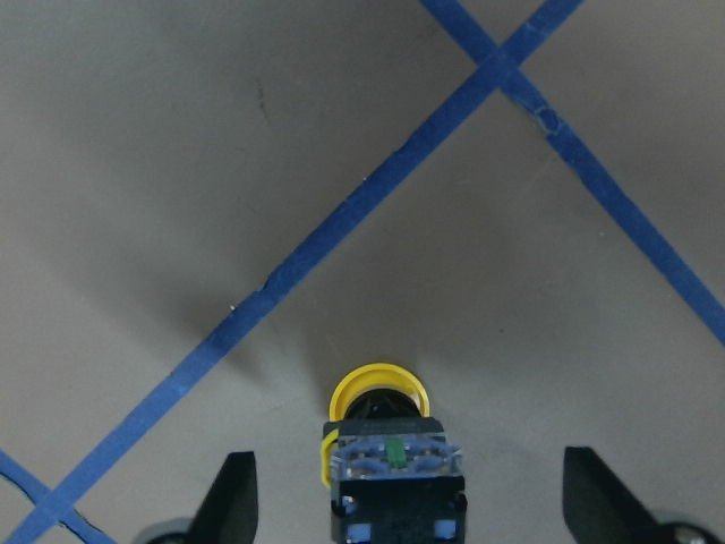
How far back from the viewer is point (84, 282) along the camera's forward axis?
7.64 inches

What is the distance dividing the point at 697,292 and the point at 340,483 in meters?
0.163

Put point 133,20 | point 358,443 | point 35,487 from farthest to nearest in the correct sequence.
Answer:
point 35,487 > point 133,20 > point 358,443

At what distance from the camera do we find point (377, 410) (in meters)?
0.175

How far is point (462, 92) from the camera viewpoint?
19.1 centimetres

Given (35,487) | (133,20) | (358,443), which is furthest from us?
(35,487)

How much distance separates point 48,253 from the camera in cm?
19.2

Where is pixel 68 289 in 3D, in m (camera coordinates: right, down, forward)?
(-0.110, 0.006, 0.194)

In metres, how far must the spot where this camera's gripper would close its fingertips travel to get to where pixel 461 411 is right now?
0.057

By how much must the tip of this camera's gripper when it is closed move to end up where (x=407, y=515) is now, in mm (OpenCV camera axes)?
(-2, 6, -23)

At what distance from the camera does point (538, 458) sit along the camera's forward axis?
21.6cm

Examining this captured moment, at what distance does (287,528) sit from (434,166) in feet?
0.513

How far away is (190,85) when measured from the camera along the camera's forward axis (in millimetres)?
185

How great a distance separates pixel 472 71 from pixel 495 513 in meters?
0.176

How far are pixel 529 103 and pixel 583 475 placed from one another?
12.9cm

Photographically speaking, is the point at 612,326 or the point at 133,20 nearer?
the point at 133,20

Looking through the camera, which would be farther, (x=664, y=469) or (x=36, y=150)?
(x=664, y=469)

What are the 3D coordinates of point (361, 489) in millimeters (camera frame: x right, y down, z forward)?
(-1, 56, 137)

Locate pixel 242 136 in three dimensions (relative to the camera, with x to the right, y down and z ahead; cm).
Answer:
(-4.4, -4.9, 18.9)

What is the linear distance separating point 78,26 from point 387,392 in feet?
0.547

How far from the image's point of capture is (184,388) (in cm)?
20.3

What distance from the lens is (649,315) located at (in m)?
0.208

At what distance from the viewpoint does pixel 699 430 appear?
21.8 centimetres

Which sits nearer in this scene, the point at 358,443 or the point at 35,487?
the point at 358,443

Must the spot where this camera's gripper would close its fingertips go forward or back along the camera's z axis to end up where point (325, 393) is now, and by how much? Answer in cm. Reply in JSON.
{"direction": "forward", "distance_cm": 4.6}

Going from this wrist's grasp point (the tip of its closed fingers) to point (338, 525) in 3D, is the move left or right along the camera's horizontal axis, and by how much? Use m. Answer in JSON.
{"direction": "left", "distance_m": 0.020}

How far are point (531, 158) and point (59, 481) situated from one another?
0.221 m
